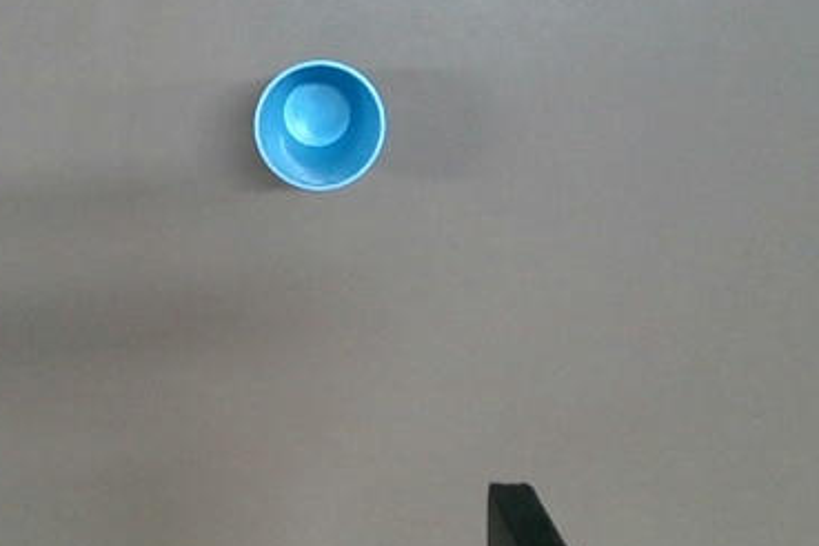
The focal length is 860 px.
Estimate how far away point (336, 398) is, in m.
0.657
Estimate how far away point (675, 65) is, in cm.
60.9
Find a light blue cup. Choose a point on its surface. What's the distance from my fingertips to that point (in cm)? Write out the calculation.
Where the fingertips would meet: pixel (235, 500), depth ≈ 16.4 cm
Light blue cup: pixel (318, 116), depth ≈ 61.4 cm
Ahead = object depth − fingertip depth = 61.4 − 16.4 = 45.0 cm
Right of the fingertips ≈ 3.0 cm
Down from the fingertips ≈ -11.1 cm
Straight-line distance = √(ahead² + right² + down²) = √(45.0² + 3.0² + (-11.1)²) = 46.4 cm
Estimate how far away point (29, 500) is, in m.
0.676
